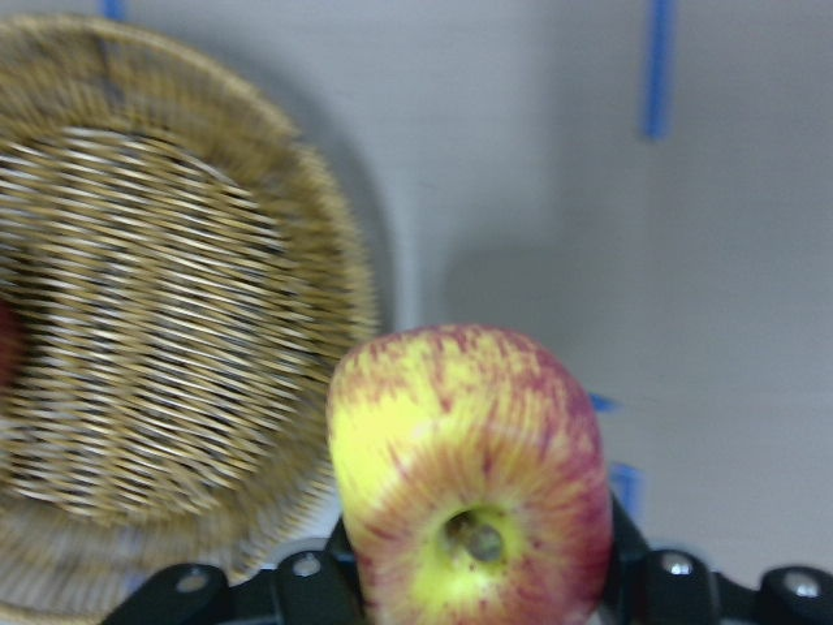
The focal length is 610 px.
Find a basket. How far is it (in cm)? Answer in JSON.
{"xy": [186, 279], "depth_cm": 27.1}
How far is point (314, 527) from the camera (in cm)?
26.9
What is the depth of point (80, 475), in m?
0.285
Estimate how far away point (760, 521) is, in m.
0.296
